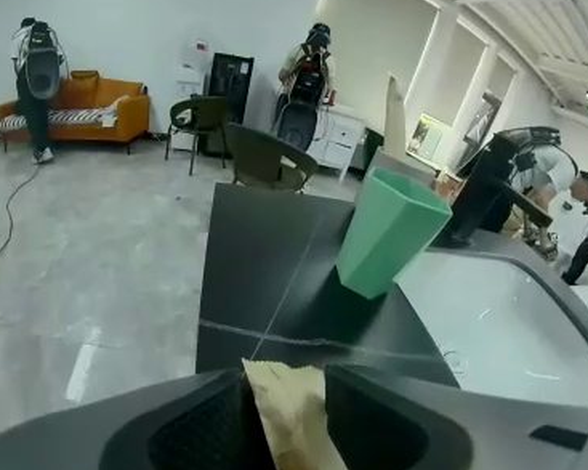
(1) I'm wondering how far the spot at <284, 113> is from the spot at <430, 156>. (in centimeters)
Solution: 265 centimetres
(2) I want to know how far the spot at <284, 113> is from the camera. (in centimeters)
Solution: 220 centimetres
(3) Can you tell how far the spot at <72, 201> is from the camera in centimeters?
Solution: 128 centimetres
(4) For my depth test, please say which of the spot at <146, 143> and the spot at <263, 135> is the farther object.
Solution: the spot at <146, 143>
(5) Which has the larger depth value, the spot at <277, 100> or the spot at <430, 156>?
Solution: the spot at <430, 156>
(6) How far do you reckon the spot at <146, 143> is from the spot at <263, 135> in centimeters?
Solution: 207 centimetres
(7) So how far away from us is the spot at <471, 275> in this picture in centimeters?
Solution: 31 centimetres
